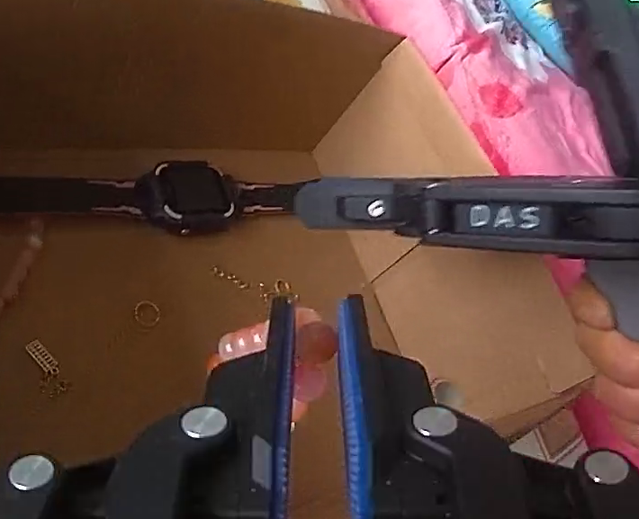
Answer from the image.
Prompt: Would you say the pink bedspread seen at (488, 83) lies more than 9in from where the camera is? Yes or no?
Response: yes

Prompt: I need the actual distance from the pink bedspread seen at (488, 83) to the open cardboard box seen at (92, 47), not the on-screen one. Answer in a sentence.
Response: The vector from the pink bedspread seen at (488, 83) to the open cardboard box seen at (92, 47) has a length of 41.0cm.

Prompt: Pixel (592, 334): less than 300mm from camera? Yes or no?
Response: yes

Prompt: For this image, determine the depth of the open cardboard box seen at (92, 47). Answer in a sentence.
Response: The distance between the lens and the open cardboard box seen at (92, 47) is 22.1cm.

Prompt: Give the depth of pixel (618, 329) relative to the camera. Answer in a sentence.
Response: Along the camera's viewing axis, pixel (618, 329) is 17.1cm out.

